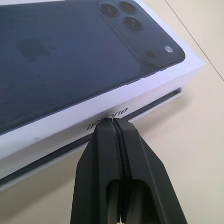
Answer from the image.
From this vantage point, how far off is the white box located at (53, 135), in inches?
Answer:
Estimated at 3.2 in.
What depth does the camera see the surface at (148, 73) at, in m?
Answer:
It's 0.112 m away.
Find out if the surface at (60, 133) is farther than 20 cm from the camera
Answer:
no
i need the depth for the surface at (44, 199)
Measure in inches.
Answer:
Its depth is about 3.7 in.
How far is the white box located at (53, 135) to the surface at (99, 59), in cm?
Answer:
About 4.9 cm apart.
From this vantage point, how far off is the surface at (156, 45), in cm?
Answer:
13.1 cm or so.
